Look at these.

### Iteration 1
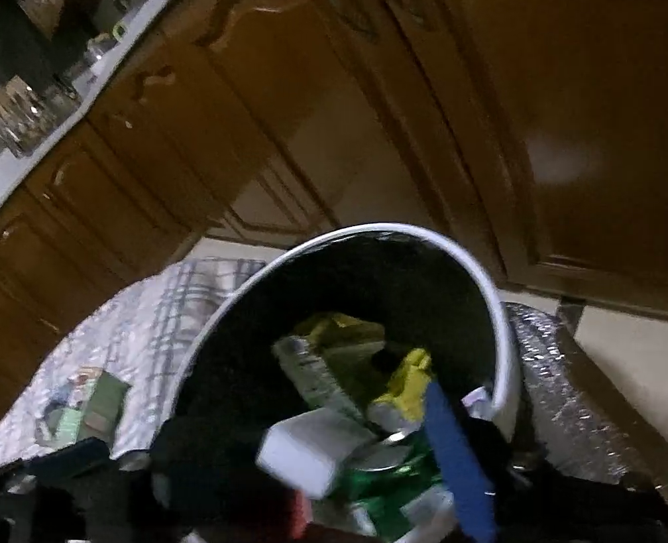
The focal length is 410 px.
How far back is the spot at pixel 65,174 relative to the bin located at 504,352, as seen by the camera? 1.13 meters
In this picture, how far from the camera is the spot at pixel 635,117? 0.32 meters
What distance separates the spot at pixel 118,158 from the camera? 1.40 meters

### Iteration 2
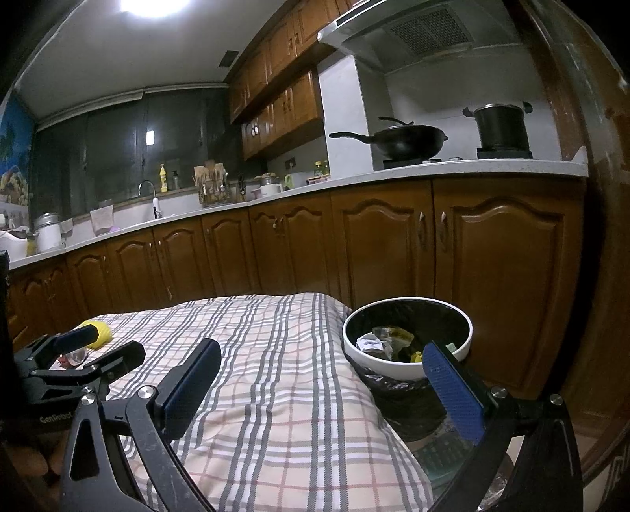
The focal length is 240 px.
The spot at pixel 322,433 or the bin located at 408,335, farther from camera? the bin located at 408,335
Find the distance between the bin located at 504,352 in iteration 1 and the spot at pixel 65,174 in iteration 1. 1.61 meters
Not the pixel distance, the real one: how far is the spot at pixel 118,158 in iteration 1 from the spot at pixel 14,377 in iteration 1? 0.97 meters
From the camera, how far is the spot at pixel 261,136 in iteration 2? 1.82 meters
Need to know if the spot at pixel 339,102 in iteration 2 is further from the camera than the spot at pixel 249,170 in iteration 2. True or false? false
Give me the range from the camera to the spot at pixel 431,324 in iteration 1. 0.26 meters
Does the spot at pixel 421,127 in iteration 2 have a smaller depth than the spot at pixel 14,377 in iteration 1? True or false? true
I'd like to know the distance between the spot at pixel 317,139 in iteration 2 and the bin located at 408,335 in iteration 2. 1.75 meters
